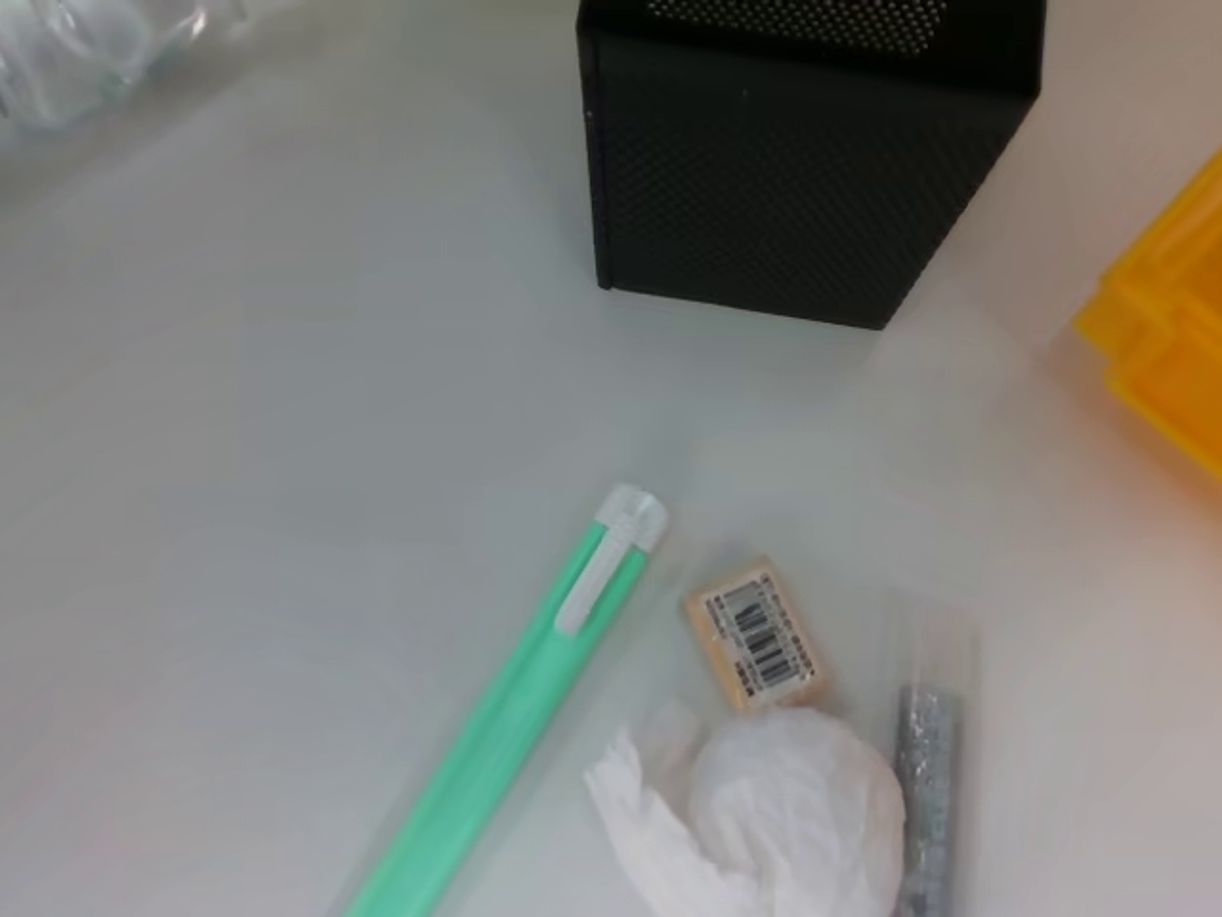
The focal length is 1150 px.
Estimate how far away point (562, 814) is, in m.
0.25
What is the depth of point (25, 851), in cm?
25.2
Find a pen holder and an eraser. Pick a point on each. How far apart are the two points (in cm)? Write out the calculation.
Pen holder: at (802, 163), depth ≈ 20.6 cm
Eraser: at (757, 637), depth ≈ 25.3 cm
Gap across the image ≈ 9.1 cm
Depth gap = 25.3 - 20.6 = 4.7 cm
Total distance = √(gap across the image² + depth gap²) = √(9.1² + 4.7²) = 10.2 cm
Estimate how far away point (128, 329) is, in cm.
28.1
